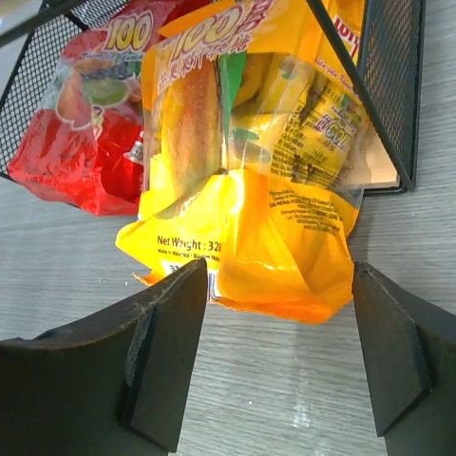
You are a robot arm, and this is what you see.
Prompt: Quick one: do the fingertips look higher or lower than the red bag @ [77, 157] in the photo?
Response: Lower

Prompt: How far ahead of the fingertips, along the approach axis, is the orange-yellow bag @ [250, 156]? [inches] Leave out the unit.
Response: 1.7

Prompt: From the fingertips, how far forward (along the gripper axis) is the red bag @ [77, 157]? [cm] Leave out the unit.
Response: 12.3

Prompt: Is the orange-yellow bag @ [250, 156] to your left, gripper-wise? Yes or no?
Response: Yes

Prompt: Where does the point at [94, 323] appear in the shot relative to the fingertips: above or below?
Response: Below

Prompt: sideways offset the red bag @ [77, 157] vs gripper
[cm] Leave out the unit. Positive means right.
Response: -14.4

